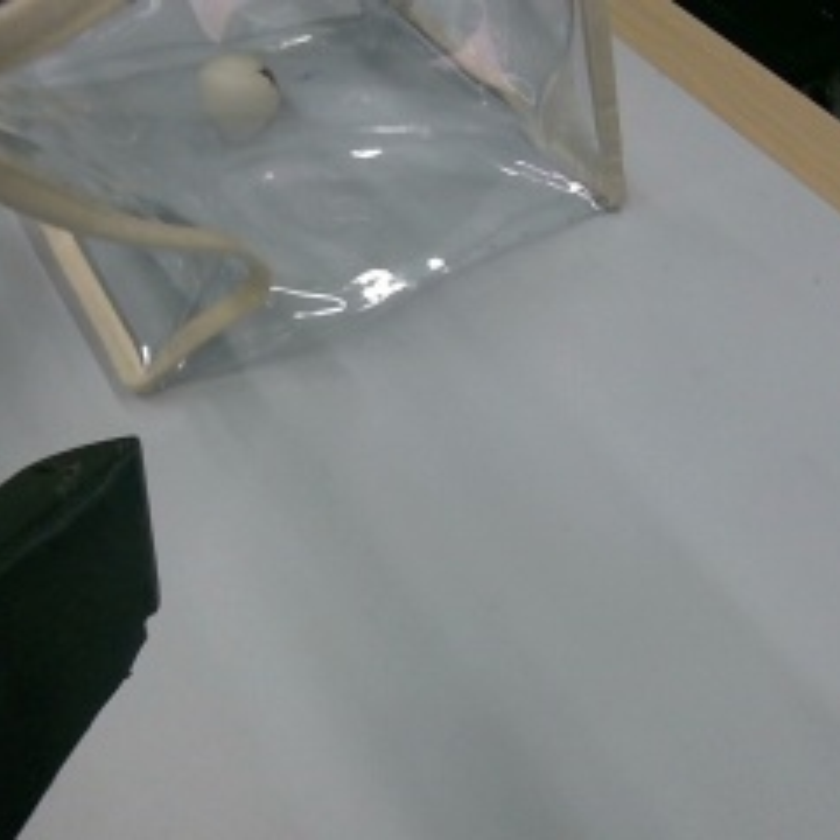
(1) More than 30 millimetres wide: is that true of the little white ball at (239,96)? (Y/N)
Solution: Y.
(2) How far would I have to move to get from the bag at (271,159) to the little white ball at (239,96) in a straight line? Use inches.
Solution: My estimate is 2.0 inches.
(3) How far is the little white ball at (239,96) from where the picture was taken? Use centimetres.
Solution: The little white ball at (239,96) sits about 40.3 centimetres away.
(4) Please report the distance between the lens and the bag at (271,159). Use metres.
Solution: Approximately 0.381 metres.
